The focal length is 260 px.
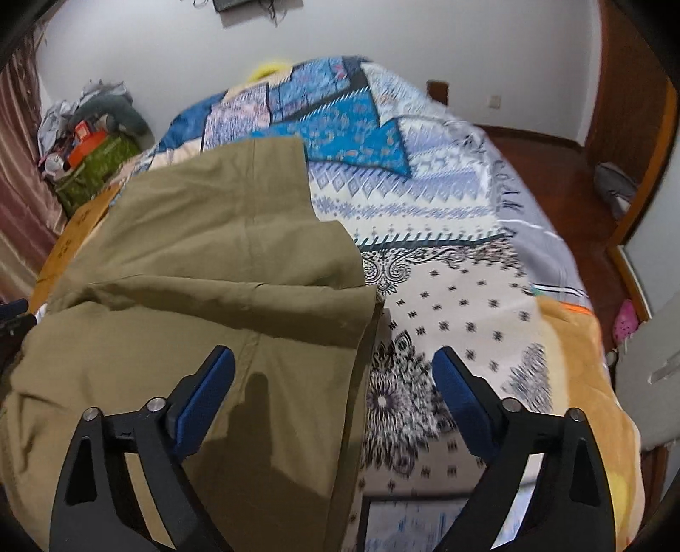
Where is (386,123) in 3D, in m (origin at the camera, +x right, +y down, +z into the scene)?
(0.081, -0.236, 0.335)

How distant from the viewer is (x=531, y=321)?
137 mm

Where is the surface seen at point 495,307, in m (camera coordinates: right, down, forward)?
(0.111, 0.018, 0.154)

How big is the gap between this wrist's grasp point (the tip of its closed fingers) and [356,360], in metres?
0.027

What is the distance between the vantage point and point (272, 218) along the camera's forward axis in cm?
23.4

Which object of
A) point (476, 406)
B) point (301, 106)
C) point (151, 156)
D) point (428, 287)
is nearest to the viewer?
point (476, 406)

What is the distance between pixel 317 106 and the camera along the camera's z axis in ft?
1.446

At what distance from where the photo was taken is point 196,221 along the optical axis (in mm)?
193

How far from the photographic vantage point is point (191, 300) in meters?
0.138

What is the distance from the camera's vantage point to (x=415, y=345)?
180mm

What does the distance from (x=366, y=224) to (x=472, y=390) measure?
21.1cm

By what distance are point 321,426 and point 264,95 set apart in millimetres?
665

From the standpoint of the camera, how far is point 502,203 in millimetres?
251

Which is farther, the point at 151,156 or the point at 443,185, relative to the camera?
the point at 151,156

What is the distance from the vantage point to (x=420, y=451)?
0.455 ft

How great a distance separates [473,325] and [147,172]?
1.076 ft

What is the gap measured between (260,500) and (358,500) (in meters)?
0.061

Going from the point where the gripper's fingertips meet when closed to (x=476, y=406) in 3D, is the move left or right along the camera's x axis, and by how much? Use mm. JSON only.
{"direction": "right", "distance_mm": 44}

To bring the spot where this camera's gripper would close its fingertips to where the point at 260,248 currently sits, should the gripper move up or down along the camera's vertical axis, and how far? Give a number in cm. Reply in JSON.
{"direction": "up", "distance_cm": 5.7}

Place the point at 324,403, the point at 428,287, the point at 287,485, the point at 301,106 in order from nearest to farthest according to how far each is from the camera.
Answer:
the point at 287,485
the point at 324,403
the point at 428,287
the point at 301,106

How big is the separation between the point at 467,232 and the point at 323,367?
0.614ft

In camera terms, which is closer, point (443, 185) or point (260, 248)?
point (260, 248)

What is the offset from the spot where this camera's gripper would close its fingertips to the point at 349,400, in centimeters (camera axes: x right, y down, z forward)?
(0.8, 2.9, 0.6)

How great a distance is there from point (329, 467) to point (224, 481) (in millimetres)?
53

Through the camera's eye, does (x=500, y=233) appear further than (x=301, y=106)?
No

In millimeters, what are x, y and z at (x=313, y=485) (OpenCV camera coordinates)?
(-9, 98, 98)

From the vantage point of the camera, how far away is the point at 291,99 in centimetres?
47.4
